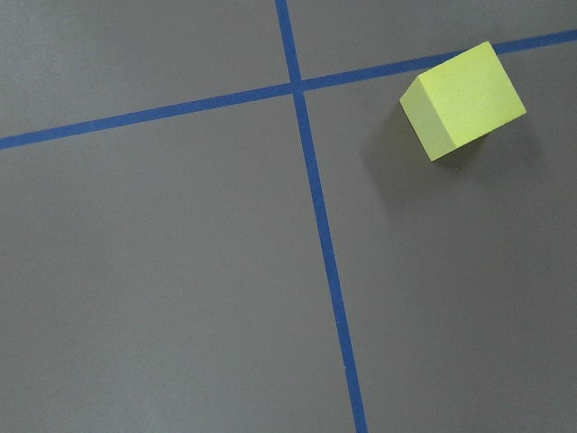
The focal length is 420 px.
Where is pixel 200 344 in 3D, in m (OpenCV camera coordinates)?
(-0.079, 0.114, 0.378)

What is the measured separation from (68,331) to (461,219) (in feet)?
1.21

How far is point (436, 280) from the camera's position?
0.38 metres

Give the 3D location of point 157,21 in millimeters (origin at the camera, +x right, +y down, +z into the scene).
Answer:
(-121, -181, 384)

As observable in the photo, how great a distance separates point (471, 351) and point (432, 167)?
16.8 centimetres

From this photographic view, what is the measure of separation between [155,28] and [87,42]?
6.4cm

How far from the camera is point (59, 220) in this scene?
382mm

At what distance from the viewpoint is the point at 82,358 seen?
0.38 meters

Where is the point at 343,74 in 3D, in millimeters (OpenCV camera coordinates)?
(50, -131, 380)

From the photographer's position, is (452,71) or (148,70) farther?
(148,70)

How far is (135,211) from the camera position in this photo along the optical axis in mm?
381

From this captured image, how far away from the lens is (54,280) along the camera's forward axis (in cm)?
38.2

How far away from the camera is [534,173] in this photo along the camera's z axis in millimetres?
375

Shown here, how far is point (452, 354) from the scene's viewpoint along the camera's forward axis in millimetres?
374

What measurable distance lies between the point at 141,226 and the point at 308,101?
19.0 centimetres

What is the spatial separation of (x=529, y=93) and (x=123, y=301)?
0.41 meters

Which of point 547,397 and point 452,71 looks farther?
point 547,397

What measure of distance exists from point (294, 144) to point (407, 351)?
0.694 ft

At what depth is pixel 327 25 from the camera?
382 mm

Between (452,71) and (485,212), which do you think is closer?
(452,71)

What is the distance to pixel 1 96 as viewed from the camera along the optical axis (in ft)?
1.26
